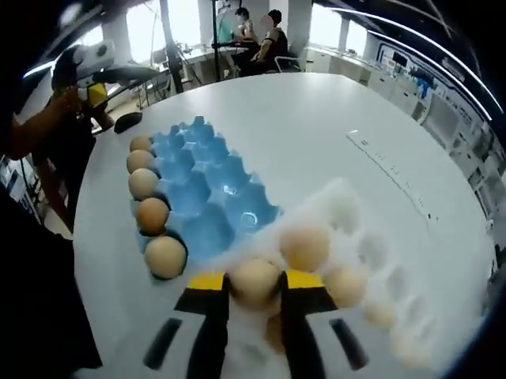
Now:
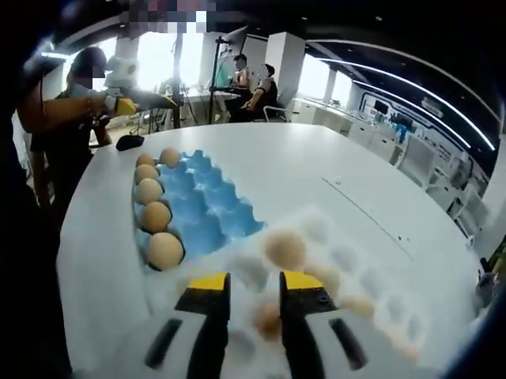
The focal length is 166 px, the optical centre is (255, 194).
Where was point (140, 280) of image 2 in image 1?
[150, 282]
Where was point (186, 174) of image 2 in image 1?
[183, 151]
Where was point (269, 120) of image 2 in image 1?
[282, 70]
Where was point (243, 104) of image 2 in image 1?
[252, 57]
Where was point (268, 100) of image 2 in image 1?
[278, 50]
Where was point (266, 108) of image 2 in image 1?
[277, 58]
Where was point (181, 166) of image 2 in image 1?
[179, 142]
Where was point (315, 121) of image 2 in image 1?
[332, 70]
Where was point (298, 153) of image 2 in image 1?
[317, 107]
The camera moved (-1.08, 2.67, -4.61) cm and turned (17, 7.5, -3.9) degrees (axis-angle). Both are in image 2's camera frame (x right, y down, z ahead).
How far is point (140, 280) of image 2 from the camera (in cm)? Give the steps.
Same point in image 1: (150, 282)
Lens distortion: too large to triangulate
Depth by eye: about 13.5 cm
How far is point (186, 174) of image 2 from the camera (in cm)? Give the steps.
Same point in image 1: (183, 151)
Lens distortion: too large to triangulate
Depth by eye: about 24.3 cm
